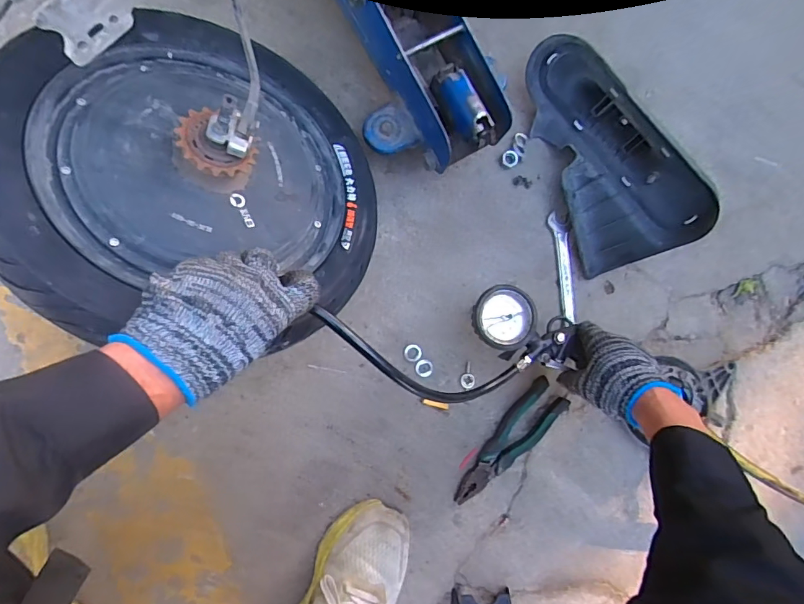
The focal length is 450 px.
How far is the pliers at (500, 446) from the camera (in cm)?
60.0
